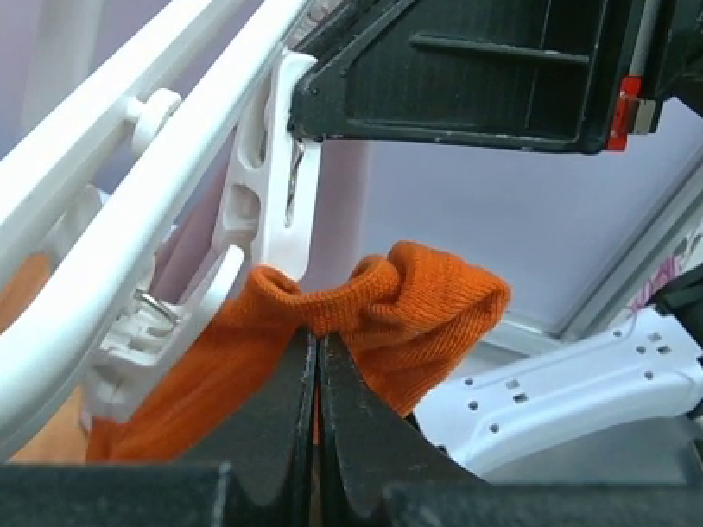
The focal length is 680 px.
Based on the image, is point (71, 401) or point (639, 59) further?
point (71, 401)

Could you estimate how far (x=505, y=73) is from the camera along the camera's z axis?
0.18 metres

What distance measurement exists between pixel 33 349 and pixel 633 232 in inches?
26.08

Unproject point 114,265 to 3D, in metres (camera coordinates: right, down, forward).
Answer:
(-0.035, 0.000, 0.099)

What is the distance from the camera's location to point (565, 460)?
62.9cm

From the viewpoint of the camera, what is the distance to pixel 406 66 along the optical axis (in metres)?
0.16

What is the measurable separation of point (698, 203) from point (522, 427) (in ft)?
1.12

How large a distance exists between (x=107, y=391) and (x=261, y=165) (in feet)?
0.20

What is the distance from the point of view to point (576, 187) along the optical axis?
0.64 metres

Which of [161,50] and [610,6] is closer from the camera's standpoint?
[161,50]

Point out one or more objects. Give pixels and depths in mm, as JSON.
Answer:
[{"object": "dangling white clip", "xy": [275, 196], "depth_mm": 154}, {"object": "sock", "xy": [422, 306], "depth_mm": 136}]

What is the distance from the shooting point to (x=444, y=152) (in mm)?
633

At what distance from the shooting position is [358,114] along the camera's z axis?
15.9 cm

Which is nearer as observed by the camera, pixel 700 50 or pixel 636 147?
pixel 700 50

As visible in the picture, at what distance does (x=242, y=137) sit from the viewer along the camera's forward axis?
16.0cm

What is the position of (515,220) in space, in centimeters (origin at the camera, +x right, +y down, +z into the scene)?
(16.1, -4.3, 67.2)

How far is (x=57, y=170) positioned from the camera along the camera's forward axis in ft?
0.33

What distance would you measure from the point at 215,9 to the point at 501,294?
8.2cm
